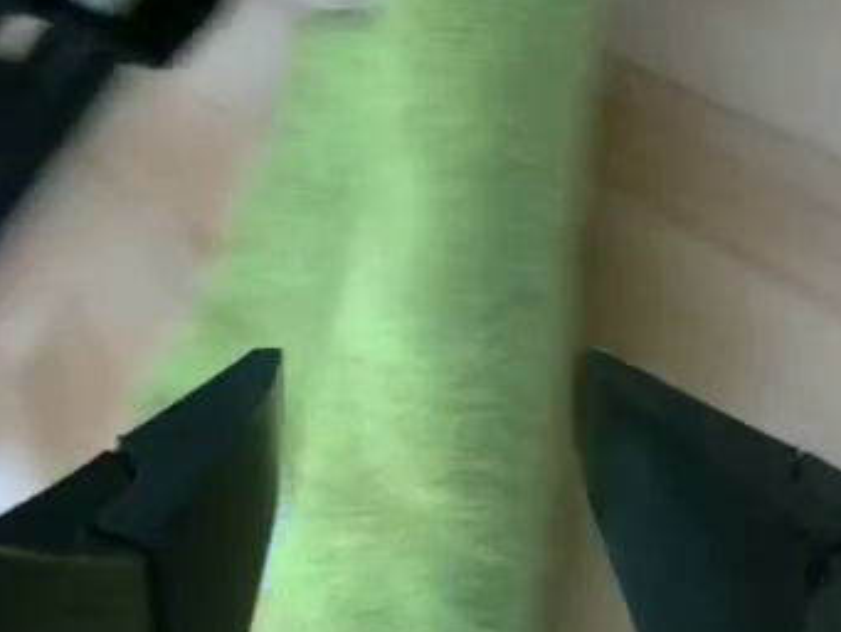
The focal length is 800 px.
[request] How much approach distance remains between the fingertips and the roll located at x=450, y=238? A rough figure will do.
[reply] 3 centimetres
